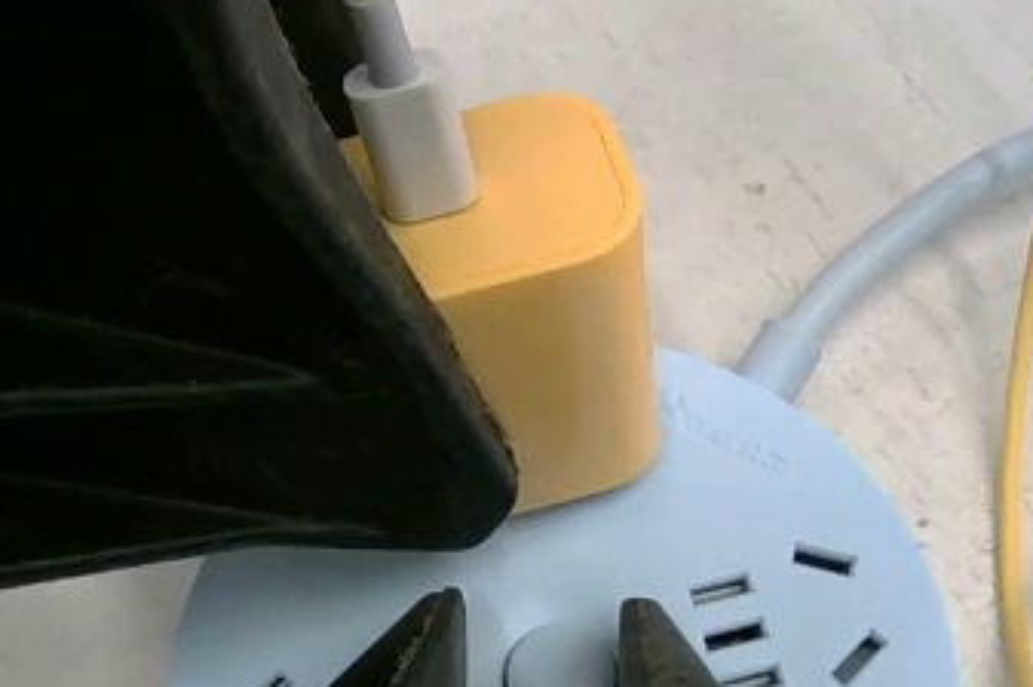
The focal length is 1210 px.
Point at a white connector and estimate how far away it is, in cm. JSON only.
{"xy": [400, 96], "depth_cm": 10.9}
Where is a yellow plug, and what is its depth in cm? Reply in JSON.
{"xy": [531, 271], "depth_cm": 11.5}
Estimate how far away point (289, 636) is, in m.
0.154
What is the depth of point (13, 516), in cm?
10.3
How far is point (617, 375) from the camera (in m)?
0.134
